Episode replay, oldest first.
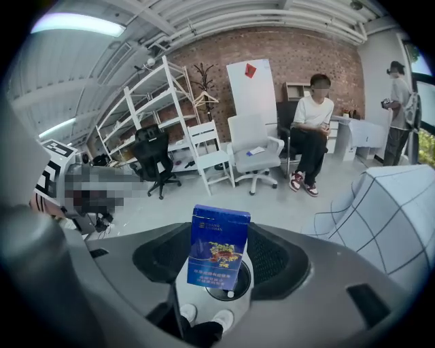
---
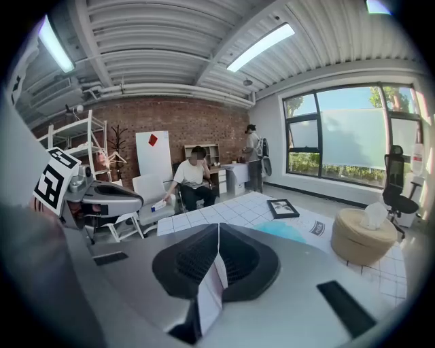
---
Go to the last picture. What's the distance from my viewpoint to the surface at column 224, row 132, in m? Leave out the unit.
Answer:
2.74
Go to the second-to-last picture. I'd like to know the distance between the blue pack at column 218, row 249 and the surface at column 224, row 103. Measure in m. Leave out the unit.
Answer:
2.09
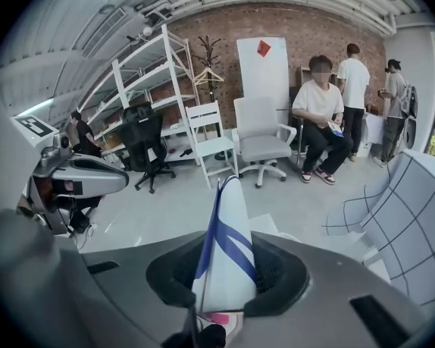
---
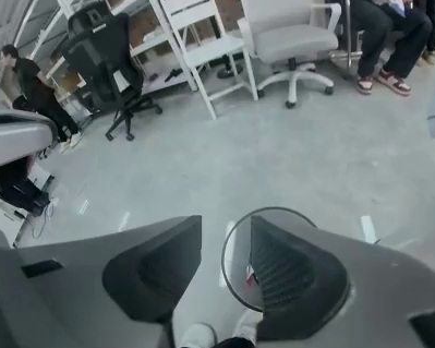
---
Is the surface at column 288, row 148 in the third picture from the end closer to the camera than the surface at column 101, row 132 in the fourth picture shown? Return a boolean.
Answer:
False
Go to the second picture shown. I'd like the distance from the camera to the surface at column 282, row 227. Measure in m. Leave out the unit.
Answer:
0.28
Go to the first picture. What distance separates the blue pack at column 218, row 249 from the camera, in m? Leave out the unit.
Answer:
0.09
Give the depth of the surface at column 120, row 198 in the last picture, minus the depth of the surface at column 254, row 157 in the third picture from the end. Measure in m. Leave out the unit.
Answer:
-1.25
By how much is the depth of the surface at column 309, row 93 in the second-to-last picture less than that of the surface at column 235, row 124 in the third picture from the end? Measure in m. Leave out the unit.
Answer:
2.13
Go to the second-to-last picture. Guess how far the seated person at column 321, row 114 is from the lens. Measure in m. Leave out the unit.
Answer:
0.81
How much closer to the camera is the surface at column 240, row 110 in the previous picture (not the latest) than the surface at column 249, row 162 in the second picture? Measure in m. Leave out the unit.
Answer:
1.26
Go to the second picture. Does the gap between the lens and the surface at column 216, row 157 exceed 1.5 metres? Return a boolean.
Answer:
True
